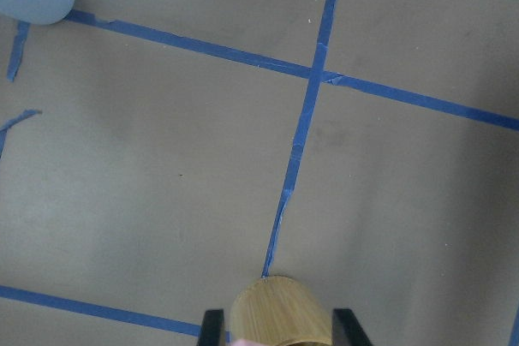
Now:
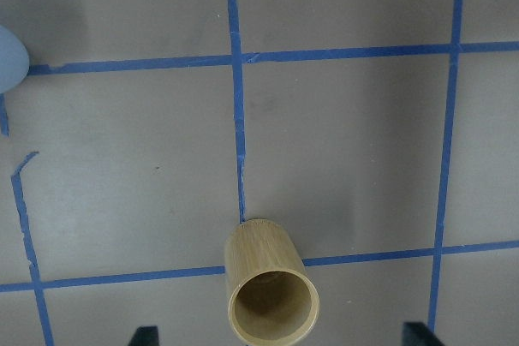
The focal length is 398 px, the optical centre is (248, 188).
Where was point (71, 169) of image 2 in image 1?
[73, 144]
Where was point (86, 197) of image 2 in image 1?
[79, 186]
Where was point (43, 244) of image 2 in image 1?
out of view
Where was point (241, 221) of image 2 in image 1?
[264, 275]
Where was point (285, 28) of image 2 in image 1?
[381, 57]
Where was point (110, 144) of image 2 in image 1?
[132, 128]
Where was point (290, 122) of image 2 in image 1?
[358, 166]
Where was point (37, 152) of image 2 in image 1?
[39, 112]
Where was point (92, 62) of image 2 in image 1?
[147, 28]
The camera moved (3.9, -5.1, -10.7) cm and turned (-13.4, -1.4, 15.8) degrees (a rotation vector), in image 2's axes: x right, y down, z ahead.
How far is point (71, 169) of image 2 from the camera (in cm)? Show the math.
In image 1: (73, 144)
Lens distortion: small
Without the rotation = (73, 144) rotated by (13.4, 1.4, -15.8) degrees = (59, 99)
Parallax in y = 99 - 169 = -70 px
Pixels from centre = 99 - 188 = -89 px
Depth = (focal length * move down - pixels from centre * move ahead) / parallax = (398 * (-5.1) - (-89) * (-10.7)) / (-70) = (-2029.8 - 952.3) / (-70) = -2982.1 / (-70) = 42.6 cm
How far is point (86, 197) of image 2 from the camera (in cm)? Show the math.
In image 1: (79, 186)
Lens distortion: small
Without the rotation = (79, 186) rotated by (13.4, 1.4, -15.8) degrees = (81, 139)
Parallax in y = 139 - 197 = -58 px
Pixels from centre = 139 - 188 = -49 px
Depth = (focal length * move down - pixels from centre * move ahead) / parallax = (398 * (-5.1) - (-49) * (-10.7)) / (-58) = (-2029.8 - 524.3) / (-58) = -2554.1 / (-58) = 44.0 cm
